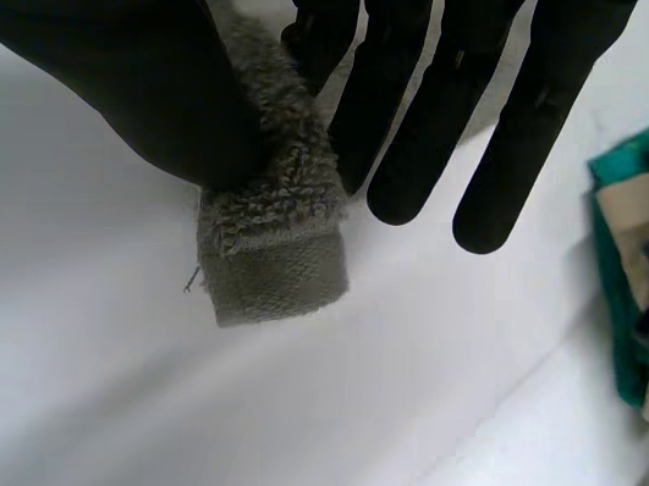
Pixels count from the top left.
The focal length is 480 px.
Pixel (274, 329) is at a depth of 20 centimeters.
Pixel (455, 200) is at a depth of 25 centimeters.
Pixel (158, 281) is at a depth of 18 centimeters.
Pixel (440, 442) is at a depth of 24 centimeters.
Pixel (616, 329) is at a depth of 32 centimeters.
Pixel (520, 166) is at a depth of 13 centimeters.
